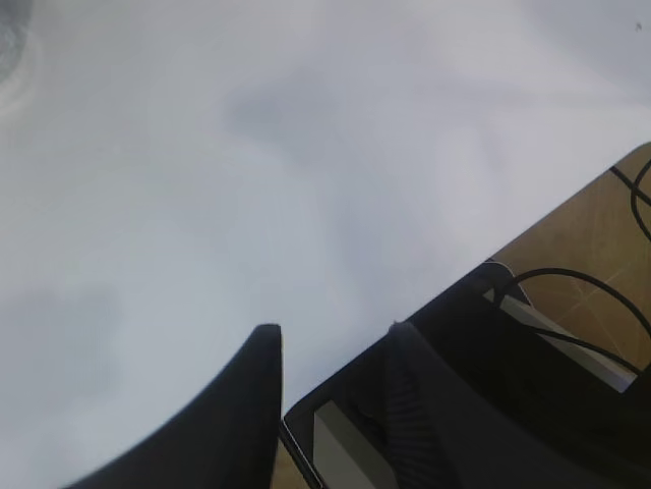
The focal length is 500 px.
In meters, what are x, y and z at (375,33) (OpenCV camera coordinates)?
(0.033, -0.132, 0.341)

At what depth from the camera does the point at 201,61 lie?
321mm

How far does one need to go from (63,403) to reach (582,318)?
117.0 centimetres

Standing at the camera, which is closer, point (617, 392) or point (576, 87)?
point (576, 87)

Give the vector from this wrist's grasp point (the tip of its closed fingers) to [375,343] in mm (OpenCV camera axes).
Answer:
(30, 44, 207)

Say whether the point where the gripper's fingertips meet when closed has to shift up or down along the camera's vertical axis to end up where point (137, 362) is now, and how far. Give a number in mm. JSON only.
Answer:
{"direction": "down", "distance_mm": 48}

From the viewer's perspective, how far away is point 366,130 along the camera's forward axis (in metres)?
0.33

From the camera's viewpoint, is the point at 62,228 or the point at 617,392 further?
the point at 617,392

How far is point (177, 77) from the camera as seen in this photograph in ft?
1.04

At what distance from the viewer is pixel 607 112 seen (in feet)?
1.19

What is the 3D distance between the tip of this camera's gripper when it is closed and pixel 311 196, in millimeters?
210

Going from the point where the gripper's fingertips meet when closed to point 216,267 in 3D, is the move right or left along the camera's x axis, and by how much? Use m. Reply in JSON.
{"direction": "left", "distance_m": 0.071}

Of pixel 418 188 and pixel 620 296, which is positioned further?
pixel 620 296

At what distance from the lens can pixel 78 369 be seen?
0.29 meters

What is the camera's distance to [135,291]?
30.2 centimetres

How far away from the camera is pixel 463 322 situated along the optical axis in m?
0.76

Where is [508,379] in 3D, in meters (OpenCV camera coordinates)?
(0.222, 0.185, 0.616)

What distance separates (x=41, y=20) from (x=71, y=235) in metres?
0.13

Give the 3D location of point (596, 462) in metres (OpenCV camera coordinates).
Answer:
(0.246, 0.213, 0.460)

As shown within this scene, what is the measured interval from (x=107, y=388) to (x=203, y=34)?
0.23 m

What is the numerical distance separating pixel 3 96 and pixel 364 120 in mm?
221

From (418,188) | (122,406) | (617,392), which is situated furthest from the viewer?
(617,392)

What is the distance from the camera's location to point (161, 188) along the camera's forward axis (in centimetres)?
31.0

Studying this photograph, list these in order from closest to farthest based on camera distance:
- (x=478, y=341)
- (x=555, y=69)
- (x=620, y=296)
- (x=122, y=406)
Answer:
(x=122, y=406) < (x=555, y=69) < (x=478, y=341) < (x=620, y=296)

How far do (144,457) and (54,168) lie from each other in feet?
0.92

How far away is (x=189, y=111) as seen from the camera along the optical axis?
31.7 centimetres

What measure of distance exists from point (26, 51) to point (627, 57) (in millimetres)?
407
